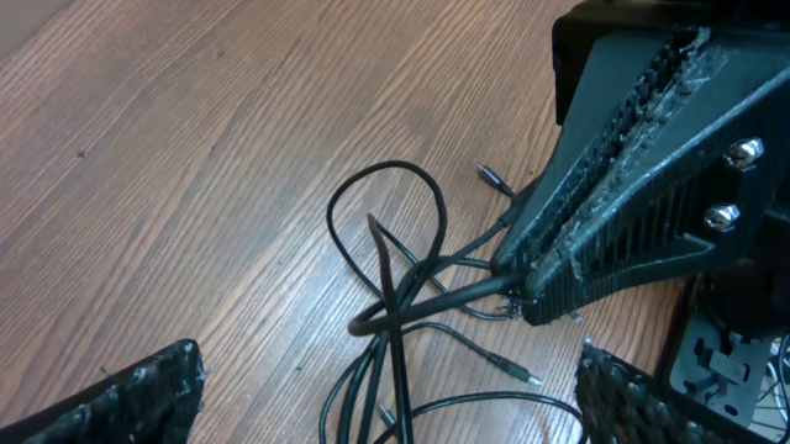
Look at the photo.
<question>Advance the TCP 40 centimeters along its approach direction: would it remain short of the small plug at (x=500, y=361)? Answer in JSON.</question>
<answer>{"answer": false}</answer>
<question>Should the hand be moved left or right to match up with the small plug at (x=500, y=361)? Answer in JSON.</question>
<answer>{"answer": "right"}</answer>
